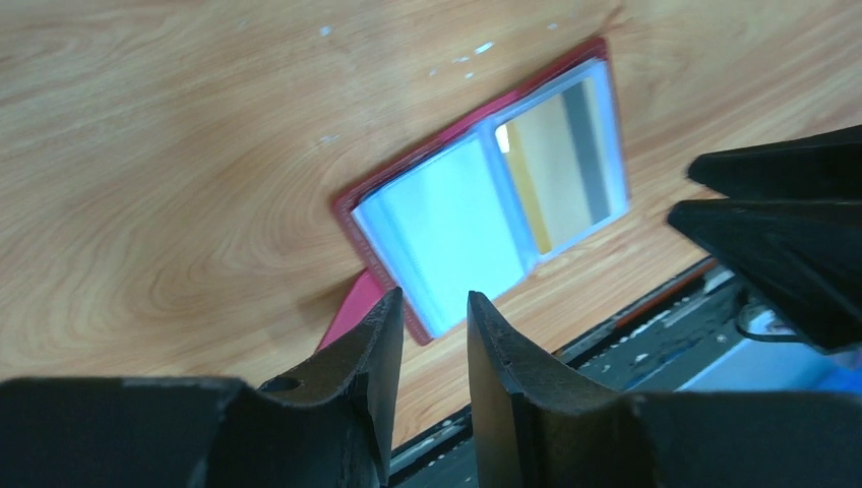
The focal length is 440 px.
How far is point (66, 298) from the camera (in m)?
0.160
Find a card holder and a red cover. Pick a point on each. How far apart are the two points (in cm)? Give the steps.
Card holder: pixel (507, 188), depth ≈ 22.1 cm
Red cover: pixel (591, 50), depth ≈ 21.8 cm
Difference across the image ≈ 8.0 cm
Depth difference = 22.1 − 21.8 = 0.3 cm
Straight-line distance = √(difference across the image² + depth difference²) = √(8.0² + 0.3²) = 8.0 cm
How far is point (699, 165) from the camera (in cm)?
20.0
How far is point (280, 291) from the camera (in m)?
0.198
